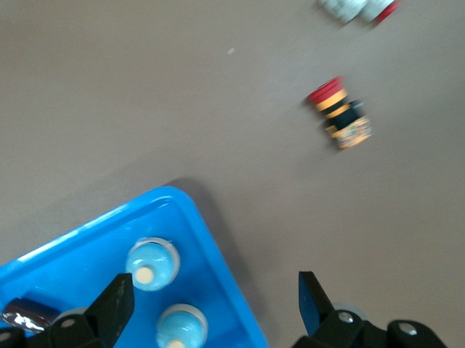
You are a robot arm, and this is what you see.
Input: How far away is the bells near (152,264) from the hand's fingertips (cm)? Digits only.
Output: 19.2
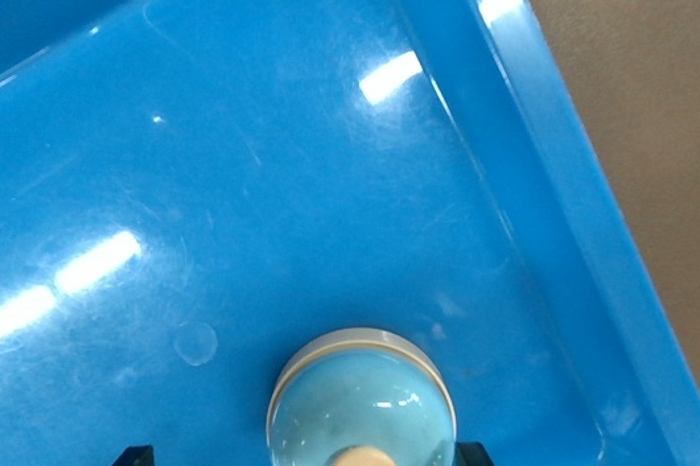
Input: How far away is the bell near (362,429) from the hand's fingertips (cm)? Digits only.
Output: 2.7
